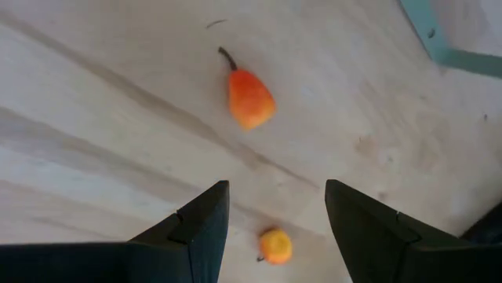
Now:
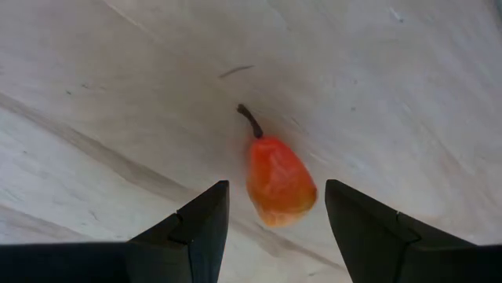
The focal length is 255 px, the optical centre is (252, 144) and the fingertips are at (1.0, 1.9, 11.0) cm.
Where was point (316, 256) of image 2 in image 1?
[283, 169]
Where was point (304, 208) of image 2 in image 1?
[269, 114]
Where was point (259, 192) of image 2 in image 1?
[235, 107]
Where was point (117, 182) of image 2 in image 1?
[132, 106]
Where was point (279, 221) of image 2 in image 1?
[251, 122]
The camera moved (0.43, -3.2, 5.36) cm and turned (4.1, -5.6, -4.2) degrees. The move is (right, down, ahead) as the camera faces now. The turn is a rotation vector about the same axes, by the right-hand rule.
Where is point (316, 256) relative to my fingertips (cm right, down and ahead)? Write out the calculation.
In image 1: (283, 169)
Lens distortion: small
With the camera's turn undone = (283, 169) rotated by (-4.1, 5.6, 4.2) degrees = (306, 191)
Parallax in y = 191 - 256 = -65 px
Pixels from centre = 191 - 144 = 47 px
Depth = (focal length · move down - pixels from centre · move ahead) / parallax = (255 · (-3.2) - 47 · 5.36) / (-65) = (-816 - 251.92) / (-65) = -1067.92 / (-65) = 16.4 cm
Right of the camera = (x - centre x) · depth / focal length = (316 - 252) · 16.4 / 255 = 4.1 cm
Down from the camera = (y - centre y) · depth / focal length = (256 - 144) · 16.4 / 255 = 7.2 cm
Offset = (right, down, depth) - fingertips = (4.1, 7.2, 16.4) - (1.0, 1.9, 11.0) = (3.1, 5.3, 5.4) cm
Between the fingers? no
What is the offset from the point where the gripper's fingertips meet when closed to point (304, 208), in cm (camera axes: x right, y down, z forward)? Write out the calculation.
In image 1: (269, 114)
Lens distortion: small
With the camera's turn undone = (269, 114) rotated by (-4.1, 5.6, 4.2) degrees = (296, 134)
Parallax in y = 134 - 208 = -74 px
Pixels from centre = 134 - 144 = -10 px
Depth = (focal length · move down - pixels from centre · move ahead) / parallax = (255 · (-3.2) - (-10) · 5.36) / (-74) = (-816 - (-53.6)) / (-74) = -762.4 / (-74) = 10.3 cm
Right of the camera = (x - centre x) · depth / focal length = (304 - 252) · 10.3 / 255 = 2.1 cm
Down from the camera = (y - centre y) · depth / focal length = (208 - 144) · 10.3 / 255 = 2.6 cm
Offset = (right, down, depth) - fingertips = (2.1, 2.6, 10.3) - (1.0, 1.9, 11.0) = (1.1, 0.7, -0.7) cm
Between the fingers? yes
